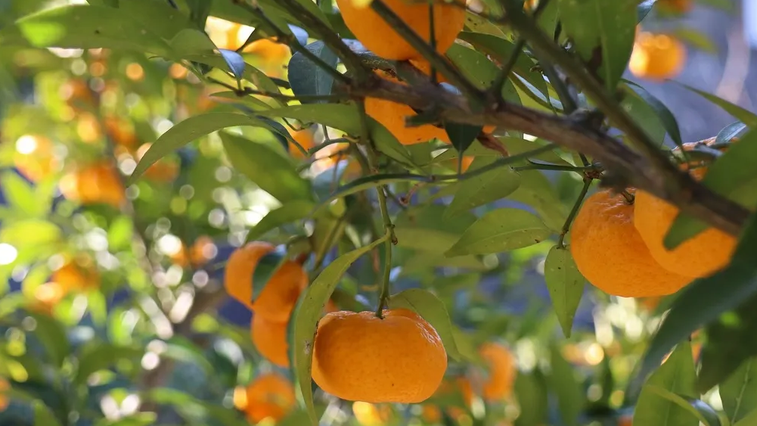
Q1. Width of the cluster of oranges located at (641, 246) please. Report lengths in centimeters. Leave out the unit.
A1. 6.4

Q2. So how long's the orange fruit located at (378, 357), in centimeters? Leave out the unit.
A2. 5.9

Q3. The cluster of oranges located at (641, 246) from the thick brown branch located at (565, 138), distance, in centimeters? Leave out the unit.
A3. 8.3

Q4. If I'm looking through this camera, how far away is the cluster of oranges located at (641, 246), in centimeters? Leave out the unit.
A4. 50.1

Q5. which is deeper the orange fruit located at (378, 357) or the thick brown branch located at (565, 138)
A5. orange fruit

